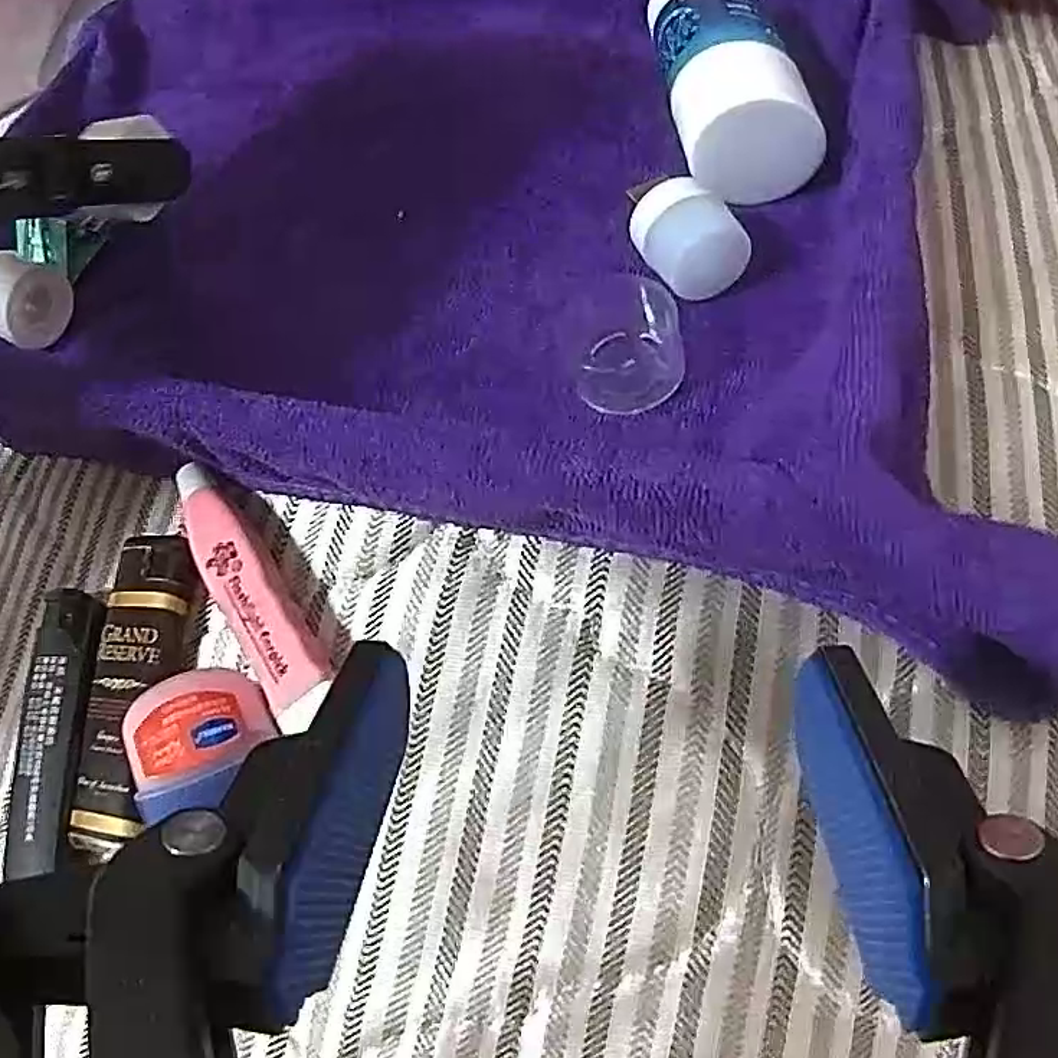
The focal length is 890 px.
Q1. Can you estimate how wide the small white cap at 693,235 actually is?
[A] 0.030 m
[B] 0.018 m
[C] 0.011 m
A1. A

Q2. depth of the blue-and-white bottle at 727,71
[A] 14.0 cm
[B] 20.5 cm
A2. B

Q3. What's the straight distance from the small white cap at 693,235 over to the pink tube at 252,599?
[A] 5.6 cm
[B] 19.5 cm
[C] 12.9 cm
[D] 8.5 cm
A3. C

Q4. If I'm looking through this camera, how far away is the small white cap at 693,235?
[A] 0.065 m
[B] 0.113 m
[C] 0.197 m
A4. C

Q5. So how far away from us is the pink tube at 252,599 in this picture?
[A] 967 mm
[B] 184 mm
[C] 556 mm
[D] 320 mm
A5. B

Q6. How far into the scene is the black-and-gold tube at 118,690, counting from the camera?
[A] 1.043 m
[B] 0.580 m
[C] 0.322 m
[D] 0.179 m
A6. D

